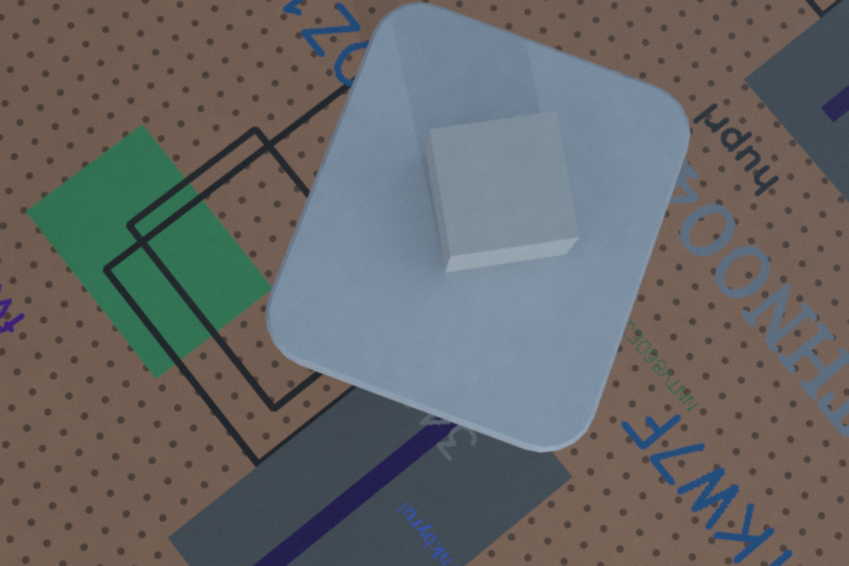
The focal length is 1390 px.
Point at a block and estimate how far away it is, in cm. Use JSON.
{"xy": [500, 191], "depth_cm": 30.6}
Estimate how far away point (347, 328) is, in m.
0.322
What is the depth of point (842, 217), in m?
0.531
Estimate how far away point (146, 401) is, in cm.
51.0
